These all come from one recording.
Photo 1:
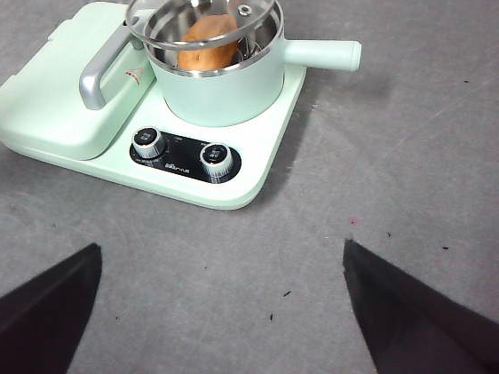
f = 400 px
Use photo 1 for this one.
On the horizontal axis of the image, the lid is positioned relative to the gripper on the left.
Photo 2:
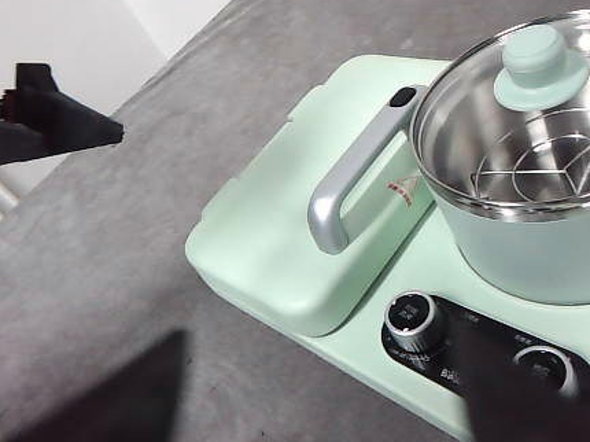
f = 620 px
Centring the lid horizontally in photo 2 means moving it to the left.
